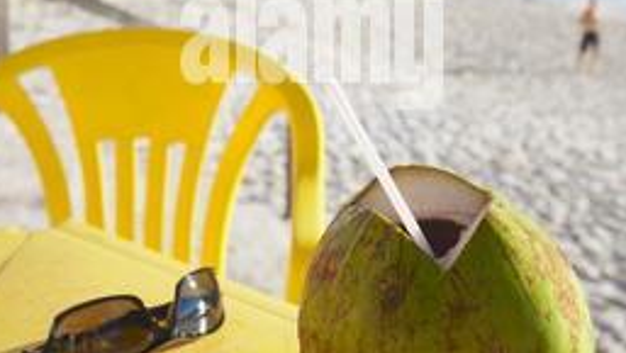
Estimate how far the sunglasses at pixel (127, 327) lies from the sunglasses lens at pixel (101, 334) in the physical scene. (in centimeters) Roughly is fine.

Roughly 2 cm

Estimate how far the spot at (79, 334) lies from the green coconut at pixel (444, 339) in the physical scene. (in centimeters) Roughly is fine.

Roughly 30 cm

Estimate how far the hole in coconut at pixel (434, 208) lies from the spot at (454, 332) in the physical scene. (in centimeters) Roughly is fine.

Roughly 8 cm

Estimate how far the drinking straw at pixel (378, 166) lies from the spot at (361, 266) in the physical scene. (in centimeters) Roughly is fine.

Roughly 5 cm

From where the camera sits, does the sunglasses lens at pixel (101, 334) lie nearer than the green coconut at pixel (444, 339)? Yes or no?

No

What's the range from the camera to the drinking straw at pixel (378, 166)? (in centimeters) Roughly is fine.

Roughly 51 cm

